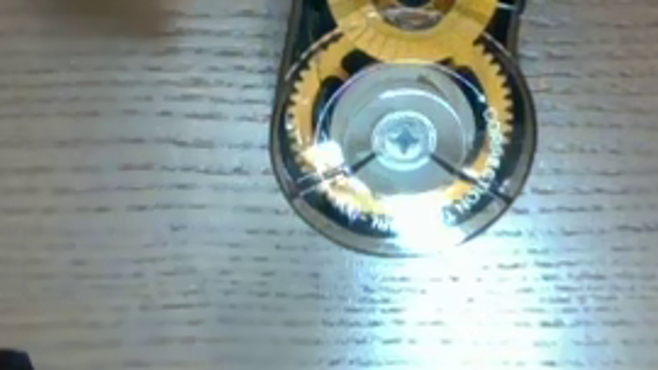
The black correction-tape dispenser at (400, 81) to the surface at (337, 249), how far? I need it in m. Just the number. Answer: 0.045
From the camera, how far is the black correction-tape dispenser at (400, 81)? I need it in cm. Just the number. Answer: 13.3
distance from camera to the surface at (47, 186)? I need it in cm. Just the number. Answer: 15.9
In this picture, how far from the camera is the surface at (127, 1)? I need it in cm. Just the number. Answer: 14.1
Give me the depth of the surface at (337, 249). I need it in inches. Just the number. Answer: 6.5
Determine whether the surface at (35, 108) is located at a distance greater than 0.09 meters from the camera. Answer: yep
